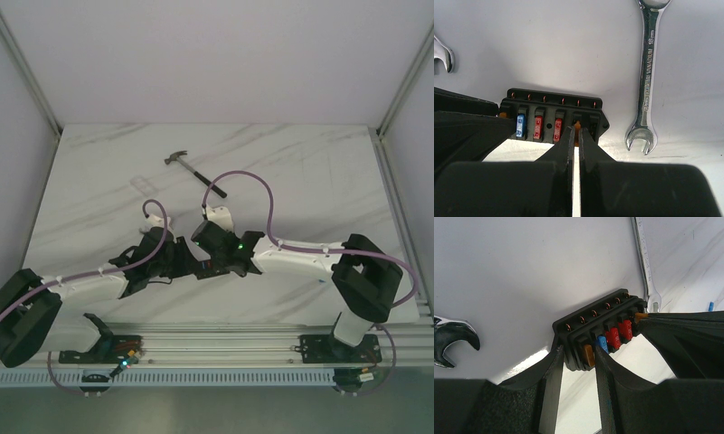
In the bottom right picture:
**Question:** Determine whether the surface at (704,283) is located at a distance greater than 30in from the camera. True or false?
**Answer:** False.

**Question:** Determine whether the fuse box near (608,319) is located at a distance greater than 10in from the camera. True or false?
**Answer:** False.

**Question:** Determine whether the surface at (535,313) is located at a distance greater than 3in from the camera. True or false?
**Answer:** True.

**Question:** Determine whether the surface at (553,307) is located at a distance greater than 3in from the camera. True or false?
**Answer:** True.

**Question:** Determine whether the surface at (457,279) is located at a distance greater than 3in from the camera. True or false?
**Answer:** True.

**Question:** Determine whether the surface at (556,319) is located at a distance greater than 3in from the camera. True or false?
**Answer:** True.

